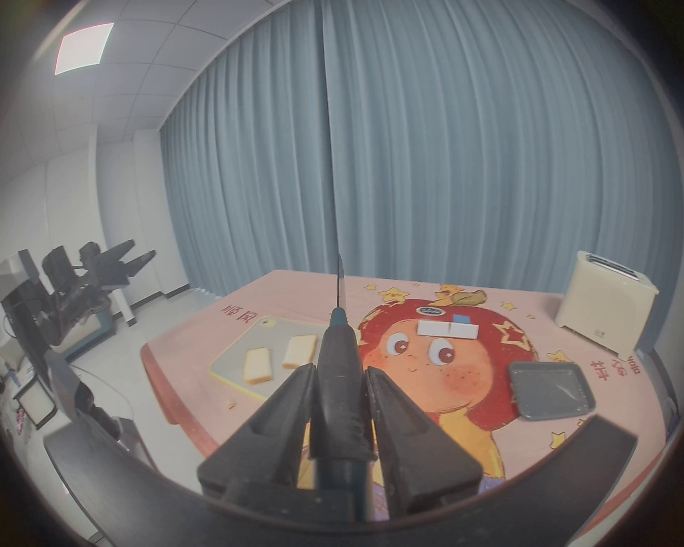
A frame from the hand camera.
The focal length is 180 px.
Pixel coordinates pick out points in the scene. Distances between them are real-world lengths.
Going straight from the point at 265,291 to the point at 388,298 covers 15.7 inches.
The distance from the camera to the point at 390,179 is 37.0 inches.
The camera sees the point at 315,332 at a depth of 14.9 inches.
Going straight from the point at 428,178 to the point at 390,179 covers 8.2 inches.
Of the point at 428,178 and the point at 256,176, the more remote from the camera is the point at 256,176.
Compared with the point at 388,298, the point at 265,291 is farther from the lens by 4.5 inches.
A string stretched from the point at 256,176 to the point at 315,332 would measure 54.8 inches.
